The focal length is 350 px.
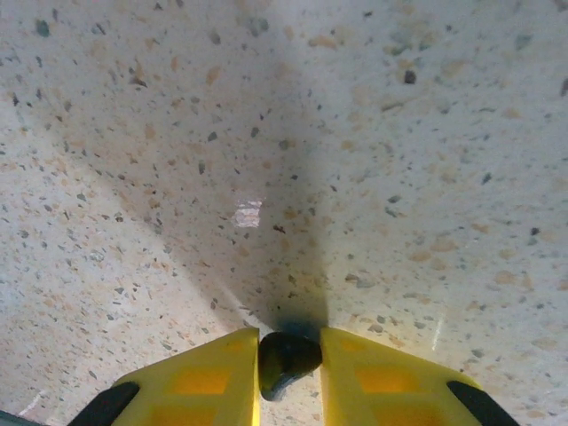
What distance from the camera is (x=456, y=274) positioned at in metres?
0.070

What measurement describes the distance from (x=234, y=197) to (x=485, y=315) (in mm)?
60

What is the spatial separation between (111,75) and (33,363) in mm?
162

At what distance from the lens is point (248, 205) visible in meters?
0.079

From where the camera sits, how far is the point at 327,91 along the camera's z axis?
61 mm

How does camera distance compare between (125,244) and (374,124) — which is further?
(125,244)

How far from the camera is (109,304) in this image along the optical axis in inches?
4.68

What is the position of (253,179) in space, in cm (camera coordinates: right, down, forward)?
(-0.7, -0.8, 7.5)

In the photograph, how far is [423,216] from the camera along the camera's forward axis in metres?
0.067

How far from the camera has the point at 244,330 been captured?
0.288 feet

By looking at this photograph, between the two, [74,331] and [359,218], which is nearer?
[359,218]

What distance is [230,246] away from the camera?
0.087 meters

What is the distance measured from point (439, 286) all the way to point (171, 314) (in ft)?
0.260

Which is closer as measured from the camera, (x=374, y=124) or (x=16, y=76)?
(x=374, y=124)

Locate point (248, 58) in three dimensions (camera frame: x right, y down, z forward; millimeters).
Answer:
(-7, -29, 63)

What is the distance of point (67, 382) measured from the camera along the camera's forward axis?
16.5 centimetres

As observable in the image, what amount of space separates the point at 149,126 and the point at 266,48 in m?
0.033
